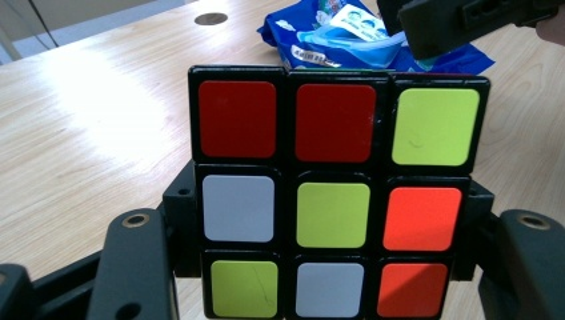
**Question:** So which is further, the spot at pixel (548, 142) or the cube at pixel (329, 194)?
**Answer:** the spot at pixel (548, 142)

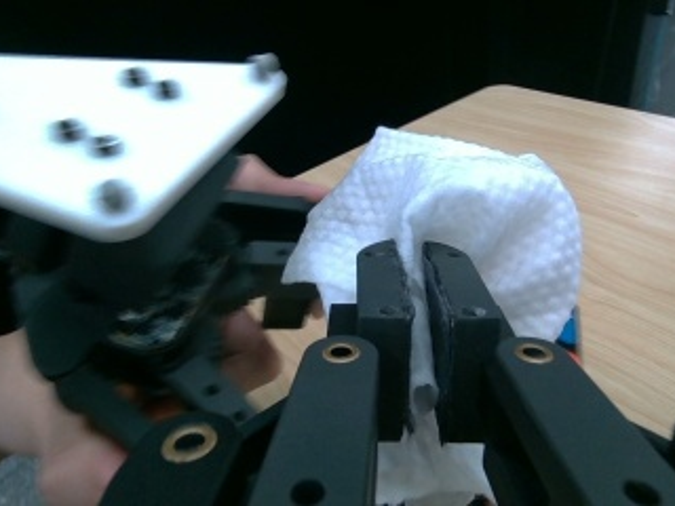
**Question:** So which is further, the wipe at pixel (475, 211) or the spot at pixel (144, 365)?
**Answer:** the wipe at pixel (475, 211)

